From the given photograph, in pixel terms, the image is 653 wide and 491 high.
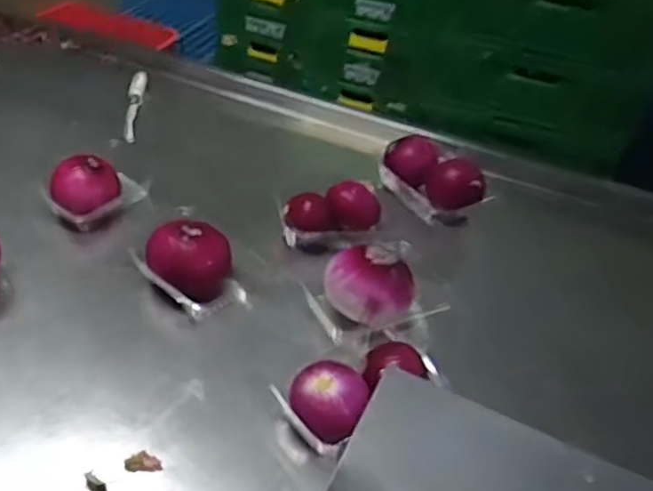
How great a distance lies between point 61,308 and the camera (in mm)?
803

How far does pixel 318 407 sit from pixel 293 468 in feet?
0.235

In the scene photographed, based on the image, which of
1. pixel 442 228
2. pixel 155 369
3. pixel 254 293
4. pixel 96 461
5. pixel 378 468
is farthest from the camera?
pixel 442 228

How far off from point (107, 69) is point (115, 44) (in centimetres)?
13.3

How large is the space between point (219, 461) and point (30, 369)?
0.857 ft

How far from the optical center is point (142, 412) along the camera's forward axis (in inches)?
27.68

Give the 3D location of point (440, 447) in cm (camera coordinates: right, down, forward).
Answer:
(8.8, 16.7, 55.3)

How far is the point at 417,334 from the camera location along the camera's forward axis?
0.901 metres

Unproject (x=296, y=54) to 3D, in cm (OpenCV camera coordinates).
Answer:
(-13.4, -73.3, 254.0)

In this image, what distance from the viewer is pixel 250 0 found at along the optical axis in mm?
2438

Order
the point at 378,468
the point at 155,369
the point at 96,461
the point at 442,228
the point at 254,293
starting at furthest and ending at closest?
1. the point at 442,228
2. the point at 254,293
3. the point at 155,369
4. the point at 96,461
5. the point at 378,468

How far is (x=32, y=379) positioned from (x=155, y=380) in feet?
0.491

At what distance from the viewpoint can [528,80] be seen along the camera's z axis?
7.239 feet

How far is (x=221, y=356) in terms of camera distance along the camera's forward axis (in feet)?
2.563

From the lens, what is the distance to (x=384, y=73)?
232.2cm

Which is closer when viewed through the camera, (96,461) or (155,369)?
(96,461)

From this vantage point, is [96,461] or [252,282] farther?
[252,282]

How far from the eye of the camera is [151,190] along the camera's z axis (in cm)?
104.9

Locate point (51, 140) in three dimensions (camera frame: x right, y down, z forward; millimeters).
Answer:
(-476, -183, 1045)

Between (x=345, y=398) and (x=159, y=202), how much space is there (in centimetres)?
53.2

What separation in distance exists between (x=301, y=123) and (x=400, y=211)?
0.292 metres

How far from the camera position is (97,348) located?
0.765 m

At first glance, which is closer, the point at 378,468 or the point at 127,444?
the point at 378,468
